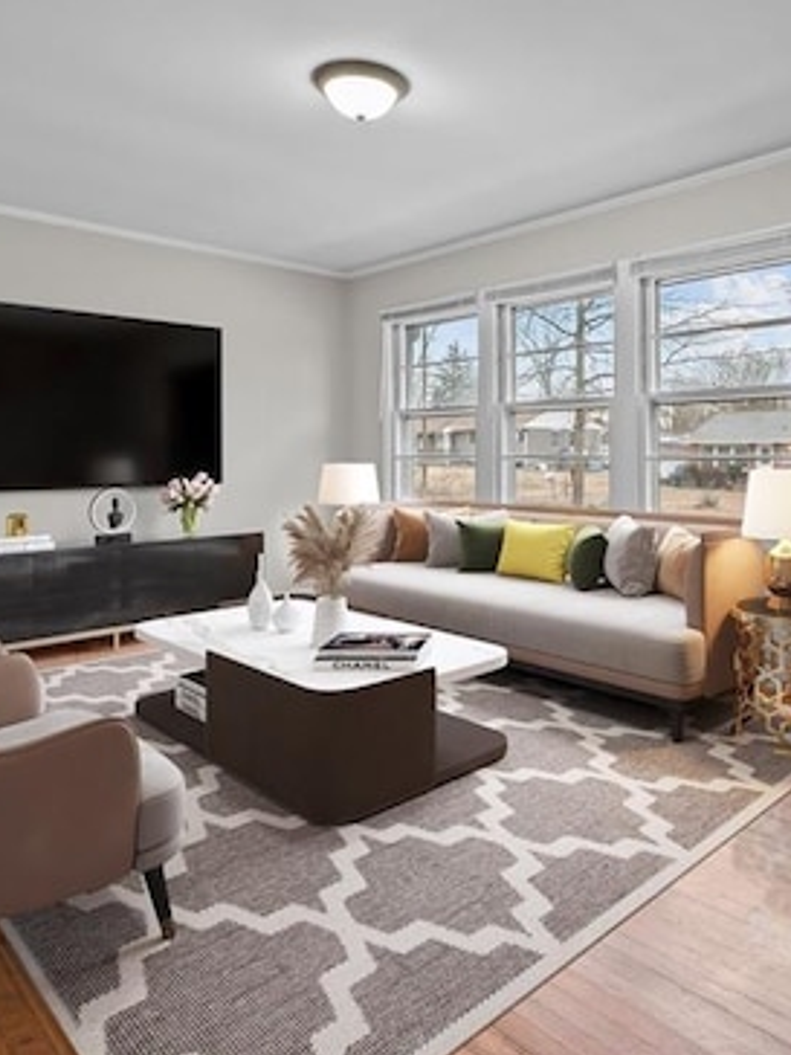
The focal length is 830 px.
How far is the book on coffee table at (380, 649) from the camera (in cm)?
281.1
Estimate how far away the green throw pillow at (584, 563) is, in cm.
407.0
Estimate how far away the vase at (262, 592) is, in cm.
333.8
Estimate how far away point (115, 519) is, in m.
5.047
